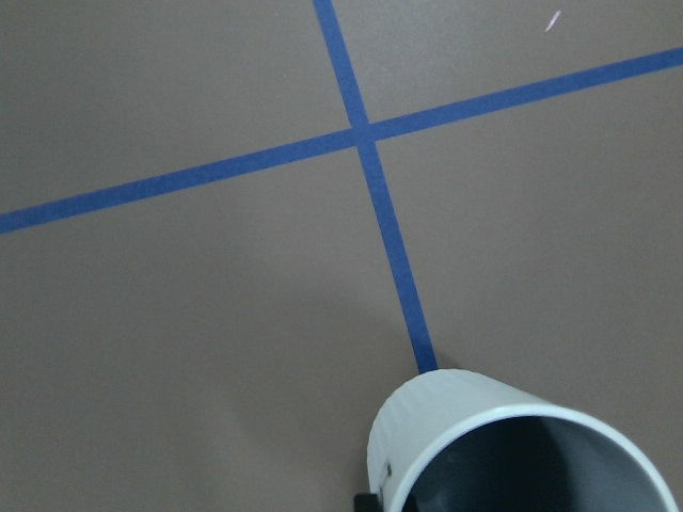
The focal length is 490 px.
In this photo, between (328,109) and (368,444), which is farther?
(328,109)

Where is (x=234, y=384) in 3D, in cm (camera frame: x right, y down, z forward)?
(-5.3, 6.4, 24.2)

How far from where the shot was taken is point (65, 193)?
0.815 feet

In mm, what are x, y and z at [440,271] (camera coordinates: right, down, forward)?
(50, 9, 252)

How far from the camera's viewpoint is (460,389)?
0.209 meters

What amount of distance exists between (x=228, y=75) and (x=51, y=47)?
93 millimetres

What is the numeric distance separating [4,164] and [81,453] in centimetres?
14.9

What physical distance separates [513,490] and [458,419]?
0.283 feet

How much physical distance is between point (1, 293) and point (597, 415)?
302mm

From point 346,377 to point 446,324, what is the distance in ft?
0.186

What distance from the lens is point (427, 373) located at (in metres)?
0.245

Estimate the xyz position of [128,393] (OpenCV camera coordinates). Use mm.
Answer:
(-104, 67, 239)

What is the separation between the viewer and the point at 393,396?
239 millimetres

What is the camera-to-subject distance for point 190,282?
0.808ft

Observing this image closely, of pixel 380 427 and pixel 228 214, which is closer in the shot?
pixel 380 427

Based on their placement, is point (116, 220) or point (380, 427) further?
point (116, 220)

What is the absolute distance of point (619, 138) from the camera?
0.866 feet

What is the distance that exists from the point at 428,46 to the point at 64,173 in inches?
7.89

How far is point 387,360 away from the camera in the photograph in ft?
0.807

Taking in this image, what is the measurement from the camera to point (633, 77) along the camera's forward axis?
268 mm

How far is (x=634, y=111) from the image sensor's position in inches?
10.46
